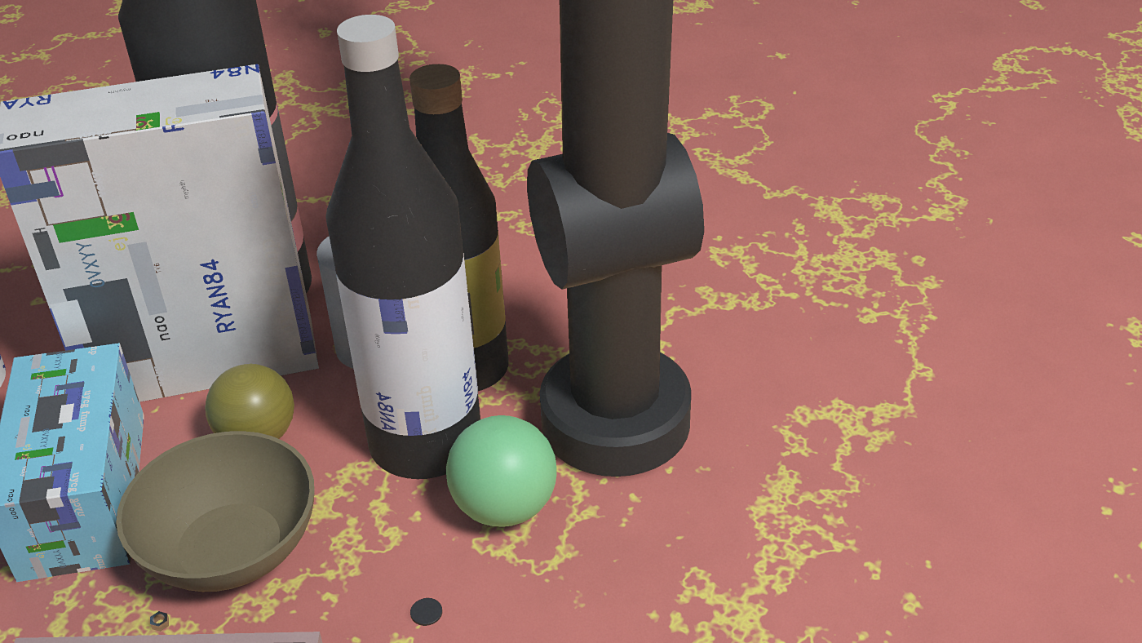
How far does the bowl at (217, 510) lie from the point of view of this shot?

0.821 m

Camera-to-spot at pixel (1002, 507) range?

0.810 m

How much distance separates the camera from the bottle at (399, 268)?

0.731 m

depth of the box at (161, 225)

0.821 m

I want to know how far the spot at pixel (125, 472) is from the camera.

0.816 m

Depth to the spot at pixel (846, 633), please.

0.742 m

